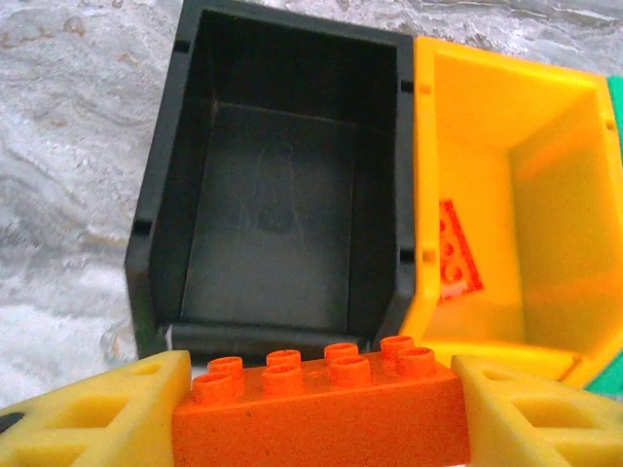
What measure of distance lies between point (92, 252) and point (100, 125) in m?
0.083

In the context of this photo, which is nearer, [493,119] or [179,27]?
[179,27]

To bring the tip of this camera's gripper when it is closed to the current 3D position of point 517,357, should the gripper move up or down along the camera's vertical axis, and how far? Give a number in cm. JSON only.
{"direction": "down", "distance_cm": 3.0}

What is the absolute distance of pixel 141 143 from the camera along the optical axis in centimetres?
24.4

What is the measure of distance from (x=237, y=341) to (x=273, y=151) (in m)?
0.130

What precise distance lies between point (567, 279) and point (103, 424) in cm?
24.3

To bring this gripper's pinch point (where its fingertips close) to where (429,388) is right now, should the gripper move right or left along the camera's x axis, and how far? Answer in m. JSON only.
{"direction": "right", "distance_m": 0.022}

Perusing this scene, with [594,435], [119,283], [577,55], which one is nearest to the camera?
[594,435]

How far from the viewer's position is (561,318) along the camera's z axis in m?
0.224

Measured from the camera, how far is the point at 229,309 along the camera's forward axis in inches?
8.75

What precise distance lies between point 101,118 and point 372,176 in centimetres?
17.7

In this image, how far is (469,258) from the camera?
24.9 centimetres

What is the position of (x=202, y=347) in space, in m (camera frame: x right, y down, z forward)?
(-0.054, 0.054, 0.182)

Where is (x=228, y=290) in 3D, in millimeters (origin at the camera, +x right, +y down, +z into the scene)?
(-52, 33, 225)

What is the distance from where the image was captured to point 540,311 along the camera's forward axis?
0.786ft

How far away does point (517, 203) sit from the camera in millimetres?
273

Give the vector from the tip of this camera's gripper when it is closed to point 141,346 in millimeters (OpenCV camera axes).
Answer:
(-81, 17, 81)

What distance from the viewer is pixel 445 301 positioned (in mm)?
245

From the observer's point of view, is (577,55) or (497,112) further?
(577,55)

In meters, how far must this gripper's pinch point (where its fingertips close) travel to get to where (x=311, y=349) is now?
0.098

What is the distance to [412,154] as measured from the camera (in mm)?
184

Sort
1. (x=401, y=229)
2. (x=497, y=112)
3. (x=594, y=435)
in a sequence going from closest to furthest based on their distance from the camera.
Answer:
(x=594, y=435), (x=401, y=229), (x=497, y=112)

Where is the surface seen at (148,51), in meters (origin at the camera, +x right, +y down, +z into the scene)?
(-0.116, -0.127, 0.263)

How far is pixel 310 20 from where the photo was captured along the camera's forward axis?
19.5cm

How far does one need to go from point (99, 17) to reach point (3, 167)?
0.405 feet

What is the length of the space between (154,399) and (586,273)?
228 mm
